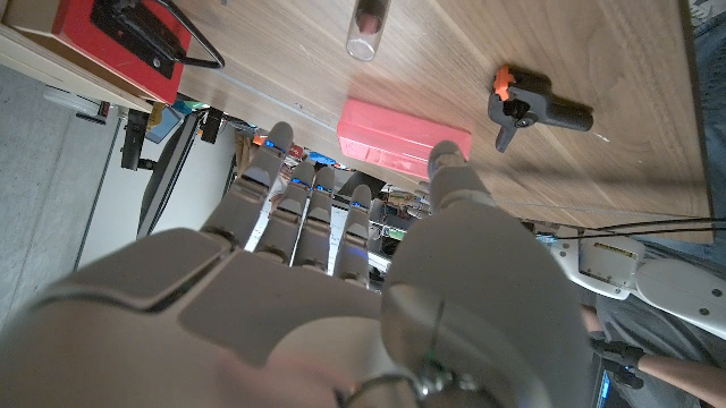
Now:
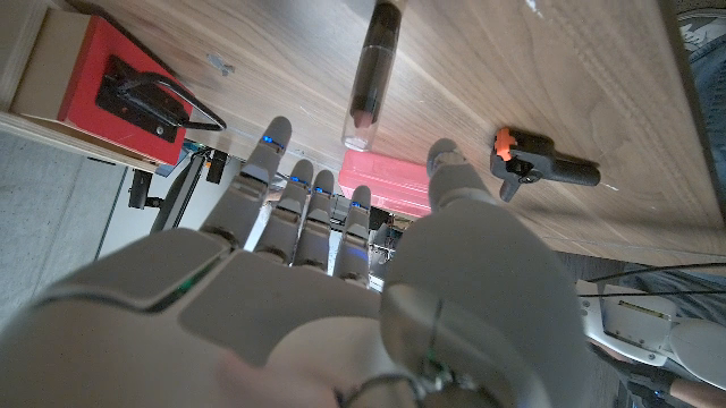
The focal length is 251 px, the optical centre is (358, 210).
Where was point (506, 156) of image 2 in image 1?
[504, 95]
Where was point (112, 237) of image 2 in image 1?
[104, 204]
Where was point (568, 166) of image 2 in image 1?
[563, 109]
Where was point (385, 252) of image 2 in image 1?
[379, 228]
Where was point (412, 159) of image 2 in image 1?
[411, 110]
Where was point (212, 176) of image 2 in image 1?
[207, 135]
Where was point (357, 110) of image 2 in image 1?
[363, 13]
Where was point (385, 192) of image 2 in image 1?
[383, 143]
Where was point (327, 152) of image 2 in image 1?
[325, 105]
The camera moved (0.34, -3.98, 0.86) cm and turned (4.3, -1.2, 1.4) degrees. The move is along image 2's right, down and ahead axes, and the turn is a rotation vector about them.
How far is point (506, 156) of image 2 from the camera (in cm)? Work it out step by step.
Match in image 1: (504, 95)
Lens distortion: small, but non-square pixels can throw off triangulation
Estimated depth ≈ 23.1 cm
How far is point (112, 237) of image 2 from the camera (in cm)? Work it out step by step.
Match in image 1: (104, 204)
Lens distortion: small
Corrected for the turn = (104, 204) rotated by (-4.3, 1.2, -1.4) degrees = (114, 229)
Disparity in y = 229 - 237 = -8 px, too small to triangulate
Estimated depth ≈ 186.5 cm
